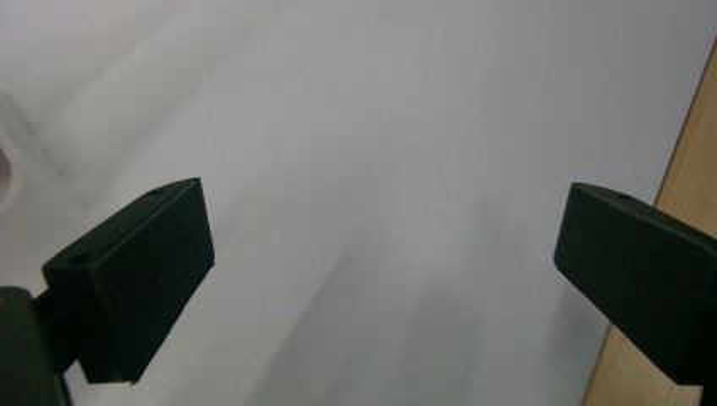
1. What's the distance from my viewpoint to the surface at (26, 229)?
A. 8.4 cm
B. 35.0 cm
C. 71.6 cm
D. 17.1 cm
D.
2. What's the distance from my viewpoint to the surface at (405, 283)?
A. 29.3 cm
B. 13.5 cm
B.
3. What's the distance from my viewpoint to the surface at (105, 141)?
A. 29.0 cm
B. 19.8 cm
B.
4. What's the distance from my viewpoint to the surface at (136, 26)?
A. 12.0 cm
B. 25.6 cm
B.
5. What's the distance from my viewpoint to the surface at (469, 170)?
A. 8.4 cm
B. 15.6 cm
B.
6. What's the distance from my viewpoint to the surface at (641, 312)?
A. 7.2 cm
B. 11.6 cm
A.
